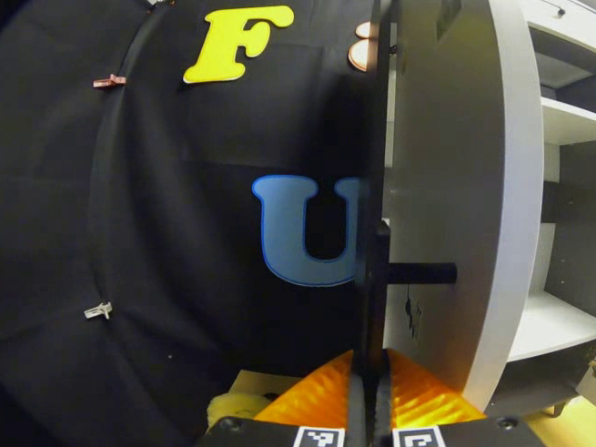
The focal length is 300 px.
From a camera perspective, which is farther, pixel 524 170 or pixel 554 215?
pixel 554 215

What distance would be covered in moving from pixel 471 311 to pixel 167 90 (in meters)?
0.878

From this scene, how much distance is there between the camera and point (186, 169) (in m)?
0.723

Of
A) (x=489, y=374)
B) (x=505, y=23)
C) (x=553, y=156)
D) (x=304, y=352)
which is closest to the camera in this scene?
(x=505, y=23)

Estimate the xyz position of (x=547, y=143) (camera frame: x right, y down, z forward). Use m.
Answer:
(0.611, -0.233, 0.505)

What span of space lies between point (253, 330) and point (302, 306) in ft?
0.572

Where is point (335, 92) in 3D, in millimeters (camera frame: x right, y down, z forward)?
(79, -376, 666)

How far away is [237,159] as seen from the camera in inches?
27.98

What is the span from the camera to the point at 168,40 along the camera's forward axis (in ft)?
2.180

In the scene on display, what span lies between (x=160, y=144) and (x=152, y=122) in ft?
0.268

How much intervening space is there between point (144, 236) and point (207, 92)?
1.549 feet

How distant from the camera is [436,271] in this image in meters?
0.106

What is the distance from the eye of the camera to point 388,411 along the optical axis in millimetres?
74

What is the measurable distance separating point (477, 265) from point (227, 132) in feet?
2.361

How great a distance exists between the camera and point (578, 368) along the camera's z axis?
33.6 cm

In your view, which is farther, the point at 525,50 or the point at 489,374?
the point at 489,374

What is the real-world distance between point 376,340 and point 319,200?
615 mm

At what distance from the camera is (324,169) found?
0.698 meters

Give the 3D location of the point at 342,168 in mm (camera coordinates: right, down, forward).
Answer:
(106, -152, 694)

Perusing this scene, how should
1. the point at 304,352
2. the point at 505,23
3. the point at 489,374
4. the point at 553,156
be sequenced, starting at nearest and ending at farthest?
the point at 505,23
the point at 489,374
the point at 553,156
the point at 304,352

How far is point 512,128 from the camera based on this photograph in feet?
0.207

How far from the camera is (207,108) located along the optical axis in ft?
2.279

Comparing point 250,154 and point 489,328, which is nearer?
point 489,328
